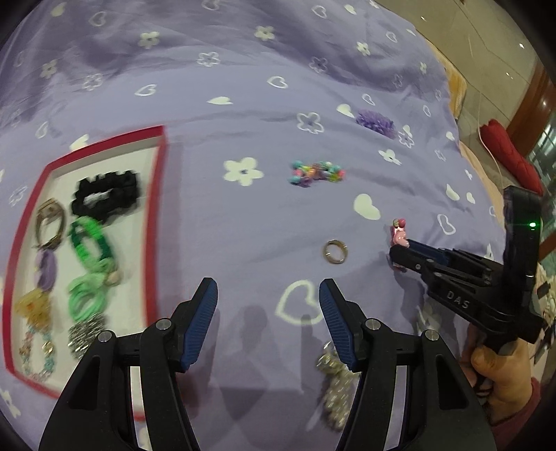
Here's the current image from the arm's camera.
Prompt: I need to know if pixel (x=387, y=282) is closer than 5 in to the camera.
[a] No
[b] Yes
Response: a

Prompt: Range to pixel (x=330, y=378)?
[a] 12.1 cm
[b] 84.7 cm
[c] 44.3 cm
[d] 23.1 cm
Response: a

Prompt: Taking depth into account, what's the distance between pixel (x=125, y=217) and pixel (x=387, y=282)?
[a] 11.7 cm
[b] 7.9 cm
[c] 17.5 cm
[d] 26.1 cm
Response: d

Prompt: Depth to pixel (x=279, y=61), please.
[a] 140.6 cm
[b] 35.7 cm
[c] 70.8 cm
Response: b

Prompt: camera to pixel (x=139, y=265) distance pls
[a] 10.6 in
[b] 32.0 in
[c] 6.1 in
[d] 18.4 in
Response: c

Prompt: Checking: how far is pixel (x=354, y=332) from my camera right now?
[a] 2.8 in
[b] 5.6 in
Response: a

